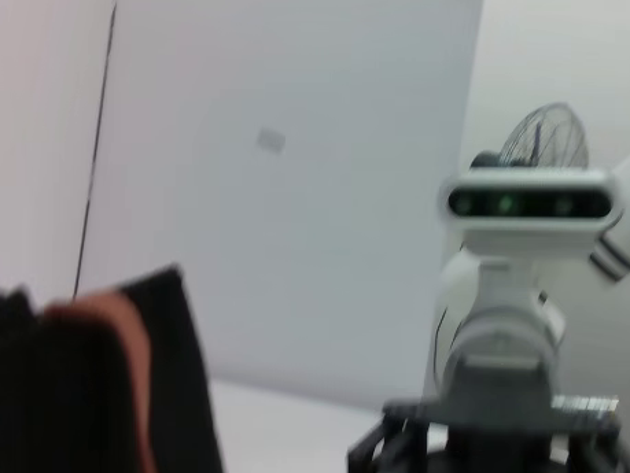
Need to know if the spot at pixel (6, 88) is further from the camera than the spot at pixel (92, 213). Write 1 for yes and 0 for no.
0

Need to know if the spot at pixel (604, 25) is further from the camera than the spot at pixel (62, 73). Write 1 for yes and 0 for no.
1

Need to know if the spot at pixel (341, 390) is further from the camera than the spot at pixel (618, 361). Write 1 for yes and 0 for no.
0

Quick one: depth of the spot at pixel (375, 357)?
About 91cm.

